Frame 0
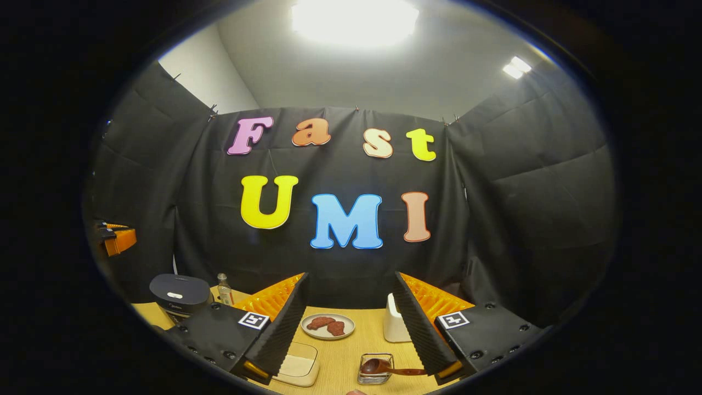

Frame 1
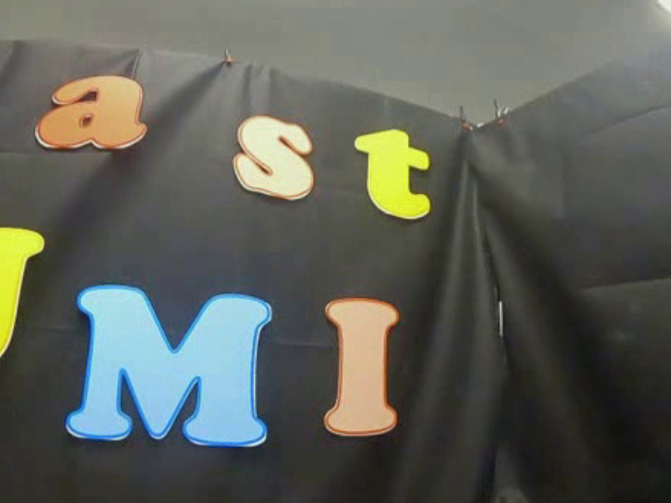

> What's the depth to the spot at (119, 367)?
0.767 m
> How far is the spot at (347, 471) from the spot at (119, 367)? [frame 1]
0.478 m
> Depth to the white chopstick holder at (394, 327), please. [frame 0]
0.390 m
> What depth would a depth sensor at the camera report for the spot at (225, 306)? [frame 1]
0.879 m
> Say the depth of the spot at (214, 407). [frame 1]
0.801 m
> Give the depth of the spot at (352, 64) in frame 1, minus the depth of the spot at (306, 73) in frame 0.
0.749 m
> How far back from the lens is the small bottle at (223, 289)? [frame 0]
0.486 m
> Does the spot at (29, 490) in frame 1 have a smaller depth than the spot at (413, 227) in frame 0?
Yes
